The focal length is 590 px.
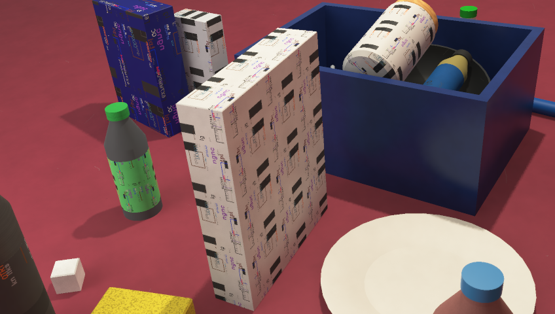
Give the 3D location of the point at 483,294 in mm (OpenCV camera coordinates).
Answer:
(149, 100, 430)

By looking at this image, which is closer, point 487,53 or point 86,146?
point 487,53

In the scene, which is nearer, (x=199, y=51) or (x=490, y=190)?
(x=490, y=190)

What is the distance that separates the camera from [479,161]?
2.436ft

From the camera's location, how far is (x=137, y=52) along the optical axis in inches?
39.07

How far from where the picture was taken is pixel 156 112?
40.85 inches

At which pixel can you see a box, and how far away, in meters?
[144, 59], 0.986 meters

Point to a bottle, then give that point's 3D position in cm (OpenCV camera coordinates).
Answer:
(131, 165), at (-19.7, 1.1, 79.9)

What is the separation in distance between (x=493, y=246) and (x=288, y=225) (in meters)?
0.247

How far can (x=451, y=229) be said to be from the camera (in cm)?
74.9

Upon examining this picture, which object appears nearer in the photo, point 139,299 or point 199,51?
point 139,299

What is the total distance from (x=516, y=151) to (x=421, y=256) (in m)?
0.294

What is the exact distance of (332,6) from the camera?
3.432 ft

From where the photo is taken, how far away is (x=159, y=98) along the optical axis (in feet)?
3.304

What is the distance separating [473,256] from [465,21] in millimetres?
394

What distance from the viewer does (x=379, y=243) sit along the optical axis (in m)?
0.746

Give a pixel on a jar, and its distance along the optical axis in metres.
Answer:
(394, 41), 0.799 metres

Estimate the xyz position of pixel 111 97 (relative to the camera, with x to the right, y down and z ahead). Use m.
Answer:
(-0.339, -0.121, 1.211)

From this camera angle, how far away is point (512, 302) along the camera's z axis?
0.640 metres

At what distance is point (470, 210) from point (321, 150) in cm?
21.5
